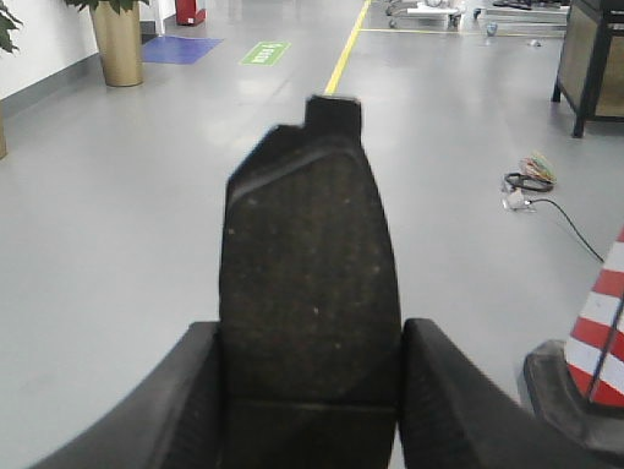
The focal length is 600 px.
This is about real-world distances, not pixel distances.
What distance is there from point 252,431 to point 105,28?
13.146 ft

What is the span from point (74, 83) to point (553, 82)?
315.0 cm

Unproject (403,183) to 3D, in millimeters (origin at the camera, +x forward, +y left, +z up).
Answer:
(2651, -399, 226)

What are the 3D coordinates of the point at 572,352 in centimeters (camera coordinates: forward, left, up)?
(150.8, -63.8, -28.8)

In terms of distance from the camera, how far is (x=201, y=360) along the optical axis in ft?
0.324

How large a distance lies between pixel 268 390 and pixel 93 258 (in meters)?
2.097

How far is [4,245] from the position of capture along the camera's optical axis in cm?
216.8

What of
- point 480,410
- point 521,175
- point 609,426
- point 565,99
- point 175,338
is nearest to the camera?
point 480,410

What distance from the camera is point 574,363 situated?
1484mm

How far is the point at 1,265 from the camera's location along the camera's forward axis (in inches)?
80.97

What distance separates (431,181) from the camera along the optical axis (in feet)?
8.745

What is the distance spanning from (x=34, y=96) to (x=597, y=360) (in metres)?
3.308

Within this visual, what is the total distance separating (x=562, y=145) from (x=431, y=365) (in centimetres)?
323.4

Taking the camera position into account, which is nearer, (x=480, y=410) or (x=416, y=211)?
(x=480, y=410)

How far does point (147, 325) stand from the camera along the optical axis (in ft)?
5.821

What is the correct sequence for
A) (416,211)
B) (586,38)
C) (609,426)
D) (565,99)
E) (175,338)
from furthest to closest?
(565,99)
(586,38)
(416,211)
(175,338)
(609,426)

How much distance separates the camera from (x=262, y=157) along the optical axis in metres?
0.188

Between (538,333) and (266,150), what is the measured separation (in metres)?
1.747

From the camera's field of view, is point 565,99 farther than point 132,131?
Yes

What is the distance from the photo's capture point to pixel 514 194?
8.310ft

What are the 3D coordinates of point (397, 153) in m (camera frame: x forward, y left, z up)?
(2.939, -0.414, 0.394)

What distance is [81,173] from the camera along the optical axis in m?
2.713

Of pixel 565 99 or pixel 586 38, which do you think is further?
pixel 565 99
